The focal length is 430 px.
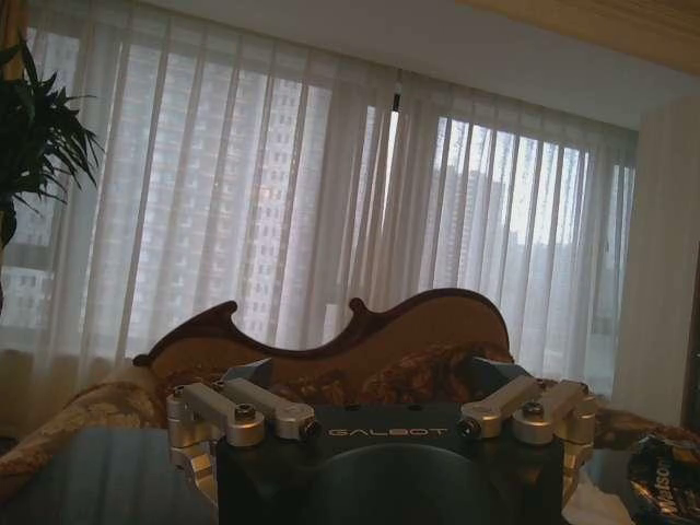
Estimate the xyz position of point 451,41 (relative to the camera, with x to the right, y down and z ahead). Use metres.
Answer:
(0.477, -1.088, 2.051)

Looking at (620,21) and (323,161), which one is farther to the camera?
(323,161)

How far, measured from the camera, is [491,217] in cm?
280.6

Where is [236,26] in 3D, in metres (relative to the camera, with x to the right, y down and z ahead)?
(-0.598, -1.256, 2.226)

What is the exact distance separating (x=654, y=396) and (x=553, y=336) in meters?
0.774

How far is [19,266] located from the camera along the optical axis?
216.0 centimetres

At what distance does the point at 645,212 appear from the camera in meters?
2.360

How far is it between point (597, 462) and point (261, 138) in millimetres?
2213

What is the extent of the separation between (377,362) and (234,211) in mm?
1173

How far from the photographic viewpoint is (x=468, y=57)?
7.135ft

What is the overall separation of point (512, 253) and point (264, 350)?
180.3 cm

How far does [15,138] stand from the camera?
1.478 m

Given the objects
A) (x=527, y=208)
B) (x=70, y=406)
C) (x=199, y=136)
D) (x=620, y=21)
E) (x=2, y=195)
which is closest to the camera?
(x=70, y=406)

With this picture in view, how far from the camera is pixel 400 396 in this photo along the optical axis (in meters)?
1.681

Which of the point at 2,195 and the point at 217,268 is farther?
the point at 217,268

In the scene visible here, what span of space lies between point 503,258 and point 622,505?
241.0 cm

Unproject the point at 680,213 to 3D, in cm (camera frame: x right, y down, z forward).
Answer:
(166.4, -27.3, 215.4)

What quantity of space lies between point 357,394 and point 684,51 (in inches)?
84.45

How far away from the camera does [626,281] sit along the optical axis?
241.5 centimetres

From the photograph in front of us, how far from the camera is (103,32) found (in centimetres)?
223.8

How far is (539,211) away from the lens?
2.890 meters

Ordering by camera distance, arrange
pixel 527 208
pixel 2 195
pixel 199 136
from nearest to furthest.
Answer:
pixel 2 195 → pixel 199 136 → pixel 527 208

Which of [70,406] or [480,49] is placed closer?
[70,406]
